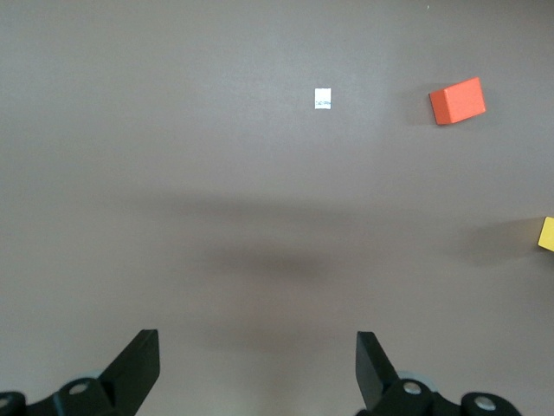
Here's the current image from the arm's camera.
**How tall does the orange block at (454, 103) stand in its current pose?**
around 0.044 m

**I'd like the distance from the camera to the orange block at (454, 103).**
around 0.469 m

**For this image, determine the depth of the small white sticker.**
around 0.511 m

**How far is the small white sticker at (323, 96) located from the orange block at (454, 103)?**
around 0.187 m

